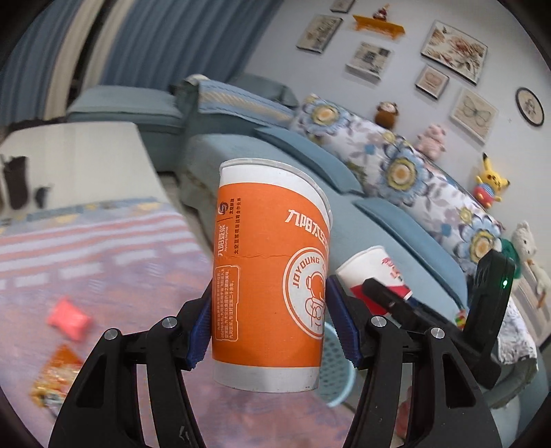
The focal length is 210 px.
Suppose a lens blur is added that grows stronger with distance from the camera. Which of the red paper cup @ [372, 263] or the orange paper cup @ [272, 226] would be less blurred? The orange paper cup
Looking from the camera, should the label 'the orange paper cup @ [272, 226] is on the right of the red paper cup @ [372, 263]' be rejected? Yes
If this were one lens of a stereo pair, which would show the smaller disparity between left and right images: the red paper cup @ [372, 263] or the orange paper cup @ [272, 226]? The red paper cup
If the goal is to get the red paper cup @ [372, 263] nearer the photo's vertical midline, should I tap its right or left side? Right
